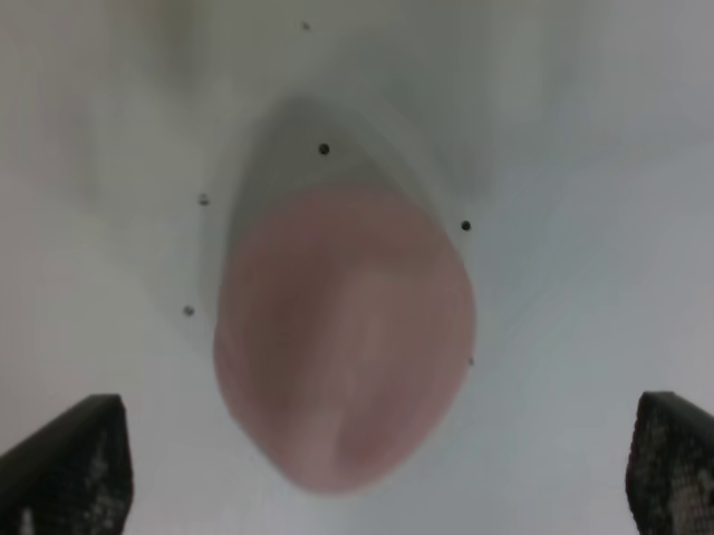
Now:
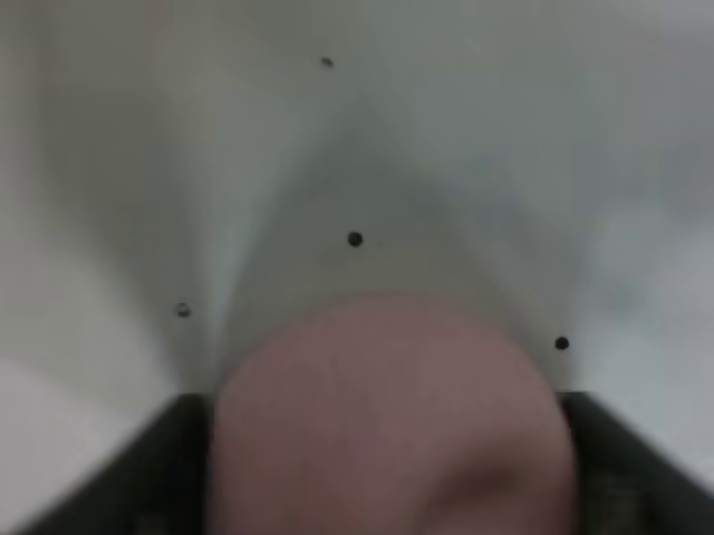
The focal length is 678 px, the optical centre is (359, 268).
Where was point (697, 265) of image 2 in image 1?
[557, 172]
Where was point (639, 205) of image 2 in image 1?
[516, 128]
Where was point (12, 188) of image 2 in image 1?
[83, 110]
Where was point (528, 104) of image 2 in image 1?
[438, 56]
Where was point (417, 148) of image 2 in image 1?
[365, 85]
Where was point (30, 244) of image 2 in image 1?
[94, 151]
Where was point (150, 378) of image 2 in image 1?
[175, 254]
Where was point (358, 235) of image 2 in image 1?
[326, 146]
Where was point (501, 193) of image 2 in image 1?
[422, 118]
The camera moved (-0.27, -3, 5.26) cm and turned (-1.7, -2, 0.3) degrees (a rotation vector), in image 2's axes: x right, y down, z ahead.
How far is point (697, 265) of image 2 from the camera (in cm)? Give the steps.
In image 1: (557, 172)
Lens distortion: small
Without the rotation = (557, 172) rotated by (1.7, 2, -0.3) degrees = (583, 149)
Shift in y = 149 - 265 = -116 px
Pixels from centre = 149 - 268 = -119 px
Depth = (focal length * move down - pixels from centre * move ahead) / shift = (678 * (-3) - (-119) * 5.26) / (-116) = (-2034 - (-625.94)) / (-116) = -1408.06 / (-116) = 12.1 cm
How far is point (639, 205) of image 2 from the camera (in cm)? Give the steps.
In image 1: (516, 128)
Lens distortion: small
Without the rotation = (516, 128) rotated by (1.7, 2, -0.3) degrees = (541, 105)
Shift in y = 105 - 205 = -100 px
Pixels from centre = 105 - 268 = -163 px
Depth = (focal length * move down - pixels from centre * move ahead) / shift = (678 * (-3) - (-163) * 5.26) / (-100) = (-2034 - (-857.38)) / (-100) = -1176.62 / (-100) = 11.8 cm
